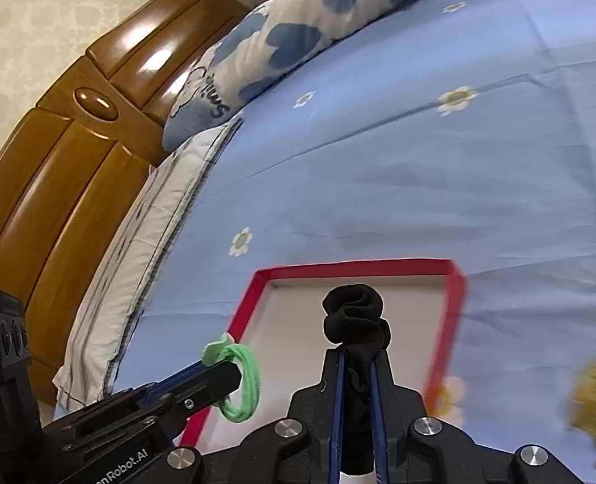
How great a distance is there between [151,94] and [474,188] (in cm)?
120.9

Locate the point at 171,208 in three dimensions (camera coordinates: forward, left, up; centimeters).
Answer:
(71.9, 27.4, 7.4)

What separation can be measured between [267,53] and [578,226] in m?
0.790

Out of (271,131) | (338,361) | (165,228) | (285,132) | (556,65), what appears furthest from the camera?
(165,228)

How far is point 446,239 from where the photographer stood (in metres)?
0.243

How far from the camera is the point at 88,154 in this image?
0.957 m

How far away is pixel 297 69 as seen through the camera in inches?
30.90

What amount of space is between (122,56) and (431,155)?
1.256 metres

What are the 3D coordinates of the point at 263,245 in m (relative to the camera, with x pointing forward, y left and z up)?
(0.424, 0.042, -0.004)

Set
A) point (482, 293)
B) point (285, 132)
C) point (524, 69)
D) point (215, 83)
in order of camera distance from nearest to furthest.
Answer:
1. point (482, 293)
2. point (524, 69)
3. point (285, 132)
4. point (215, 83)

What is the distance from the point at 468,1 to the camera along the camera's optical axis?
0.449 metres

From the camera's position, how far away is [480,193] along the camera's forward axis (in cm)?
24.2

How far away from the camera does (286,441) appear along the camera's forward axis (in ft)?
0.229

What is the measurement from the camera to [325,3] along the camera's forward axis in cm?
65.4

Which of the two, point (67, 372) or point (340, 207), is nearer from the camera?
point (340, 207)

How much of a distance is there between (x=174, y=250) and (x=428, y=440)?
649 mm

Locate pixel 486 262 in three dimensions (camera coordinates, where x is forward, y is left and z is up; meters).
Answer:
(0.209, -0.126, -0.012)

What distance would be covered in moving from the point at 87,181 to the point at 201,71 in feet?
1.576

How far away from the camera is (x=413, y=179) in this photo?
305 mm

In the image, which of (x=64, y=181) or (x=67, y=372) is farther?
(x=64, y=181)

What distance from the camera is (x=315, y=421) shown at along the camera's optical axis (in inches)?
3.10

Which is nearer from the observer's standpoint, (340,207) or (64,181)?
(340,207)

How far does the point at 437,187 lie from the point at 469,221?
52 millimetres
